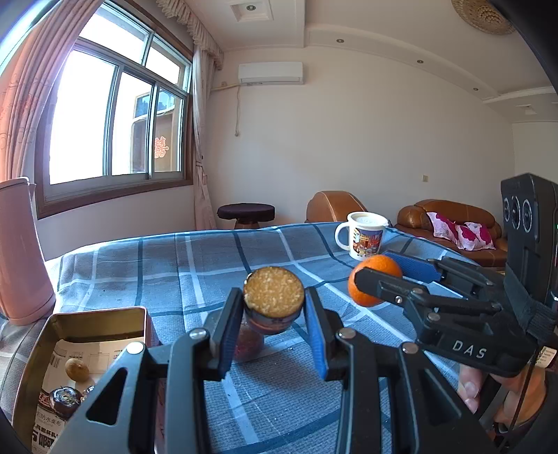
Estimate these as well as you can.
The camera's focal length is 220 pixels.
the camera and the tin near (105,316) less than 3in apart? No
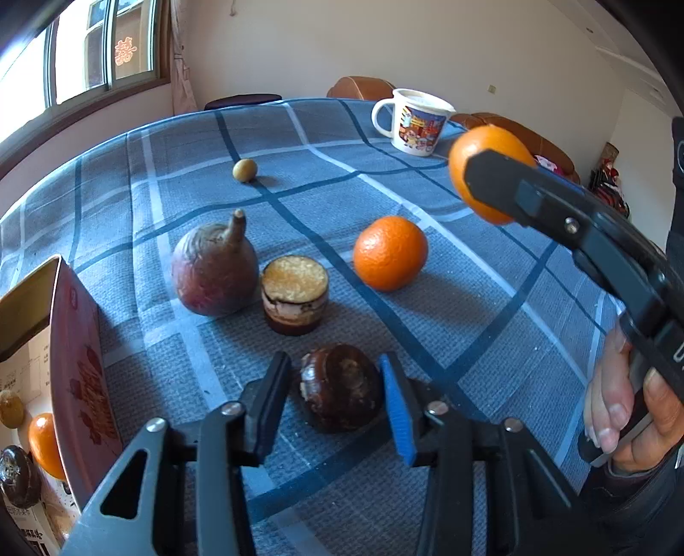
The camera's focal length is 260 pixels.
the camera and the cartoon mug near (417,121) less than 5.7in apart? No
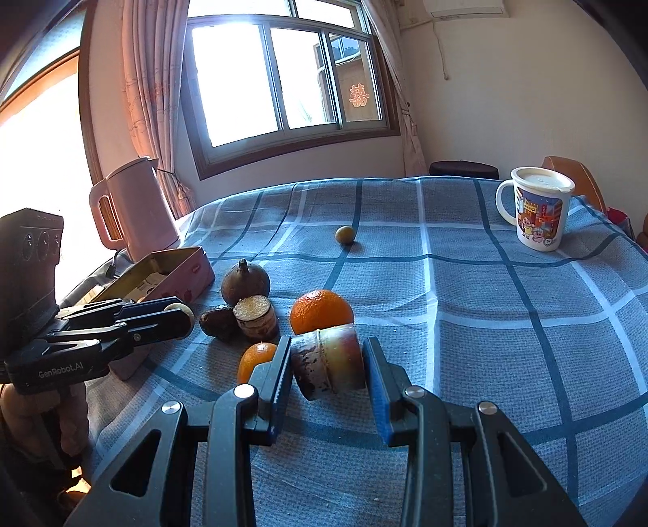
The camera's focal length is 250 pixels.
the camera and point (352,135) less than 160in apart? Yes
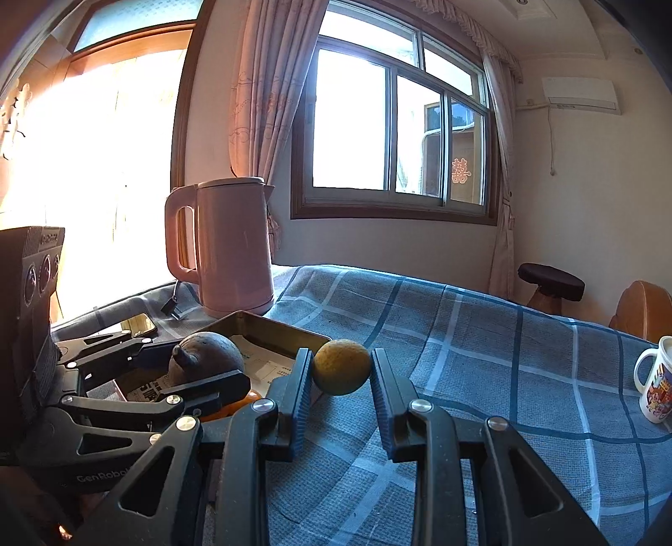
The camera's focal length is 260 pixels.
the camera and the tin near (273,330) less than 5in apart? No
